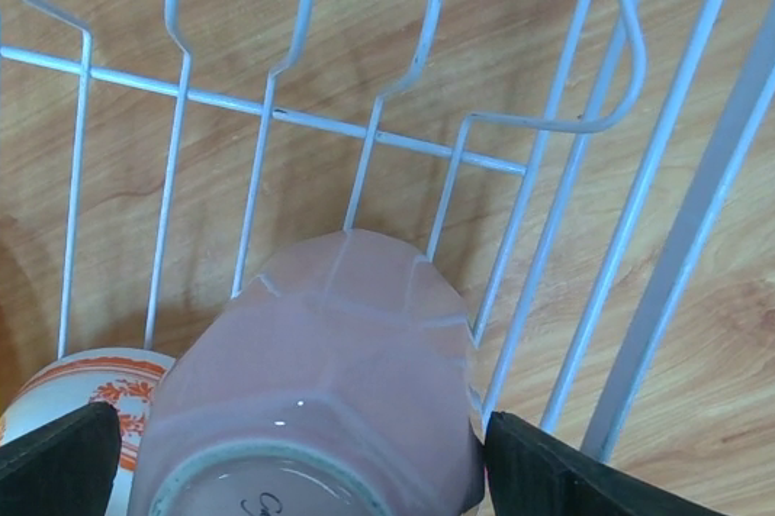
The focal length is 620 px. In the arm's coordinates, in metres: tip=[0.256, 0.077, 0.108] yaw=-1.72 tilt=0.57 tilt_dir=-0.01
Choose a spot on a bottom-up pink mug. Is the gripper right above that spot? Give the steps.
Bottom-up pink mug: pixel (309, 450)
Spot straight below the gripper: (298, 419)
Error right in the image: about 0.008 m
Error up in the image: about 0.013 m (measured in the arm's xy plane; from this camera angle, the point appears below the landing spot)
Image right, in the arm's axes = (cos(yaw), sin(yaw)) = (cos(-1.72), sin(-1.72)) = (-0.149, -0.989)
Image up, in the arm's axes = (-sin(yaw), cos(yaw)) = (0.989, -0.149)
Move = error right * image right + error up * image up = 0.008 * (-0.149, -0.989) + 0.013 * (0.989, -0.149) = (0.012, -0.010) m
Target = tip + move = (0.256, 0.077) + (0.012, -0.010) = (0.268, 0.067) m
Length of the move = sqrt(0.012^2 + (-0.010)^2) = 0.016 m
Lined up (within 0.02 m)? 0.016 < 0.02, so yes
